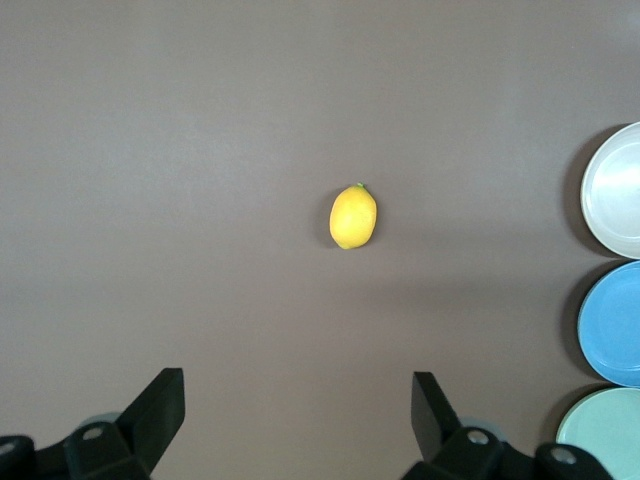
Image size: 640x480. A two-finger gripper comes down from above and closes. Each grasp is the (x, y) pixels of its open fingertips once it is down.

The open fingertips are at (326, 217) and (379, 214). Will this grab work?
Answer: Yes

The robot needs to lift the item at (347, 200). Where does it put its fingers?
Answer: [[323, 215], [382, 216]]

